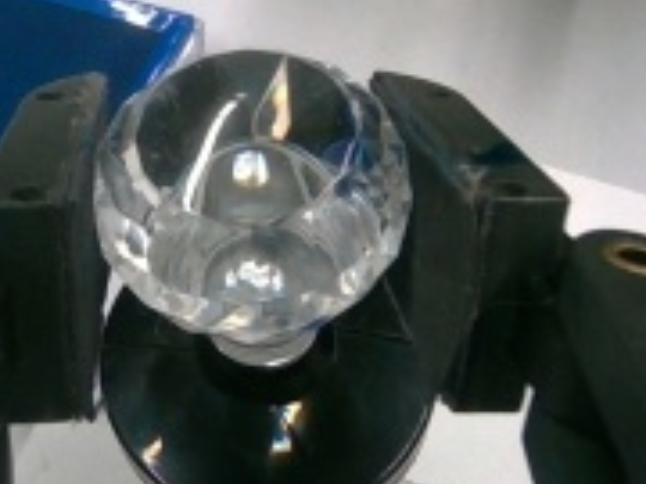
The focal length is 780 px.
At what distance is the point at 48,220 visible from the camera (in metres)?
0.076

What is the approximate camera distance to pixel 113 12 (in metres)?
0.245

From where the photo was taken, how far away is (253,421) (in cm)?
10.3

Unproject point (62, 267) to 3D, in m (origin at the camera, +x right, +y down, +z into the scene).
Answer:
(-0.027, 0.003, 0.078)

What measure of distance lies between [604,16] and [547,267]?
22.6 cm

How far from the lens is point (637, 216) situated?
0.810 ft

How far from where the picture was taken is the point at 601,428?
2.97 inches

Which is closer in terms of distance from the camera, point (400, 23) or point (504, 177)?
point (504, 177)

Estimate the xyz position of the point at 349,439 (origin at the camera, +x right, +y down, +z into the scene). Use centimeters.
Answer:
(0.3, 2.5, 10.4)

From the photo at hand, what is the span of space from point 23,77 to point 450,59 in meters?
0.141

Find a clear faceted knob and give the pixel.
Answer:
[253,181]

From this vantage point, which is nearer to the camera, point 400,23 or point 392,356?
point 392,356

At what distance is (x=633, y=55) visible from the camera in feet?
0.906

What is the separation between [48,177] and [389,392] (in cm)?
5.4

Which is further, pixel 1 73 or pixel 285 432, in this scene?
pixel 1 73

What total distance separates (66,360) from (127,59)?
0.570 feet

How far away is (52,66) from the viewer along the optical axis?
0.233 metres

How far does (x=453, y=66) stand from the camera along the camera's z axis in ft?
0.876
